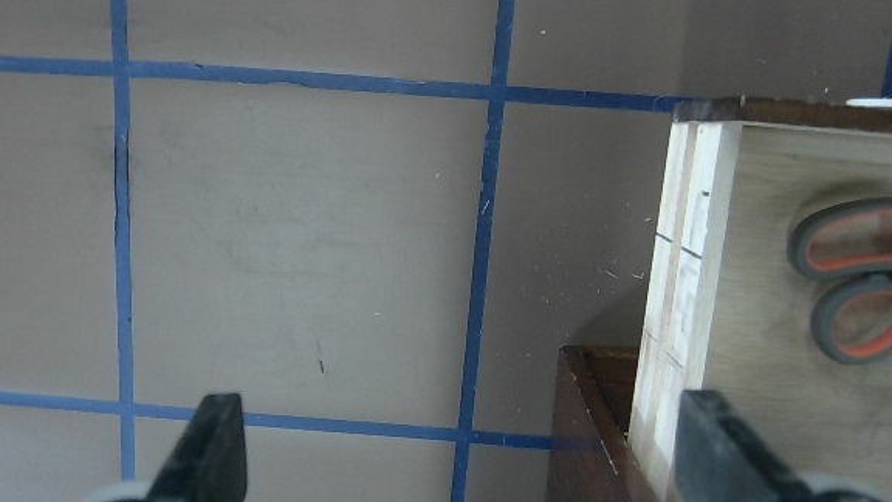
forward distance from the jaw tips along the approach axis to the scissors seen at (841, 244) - 7.5 in
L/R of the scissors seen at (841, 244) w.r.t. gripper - Right
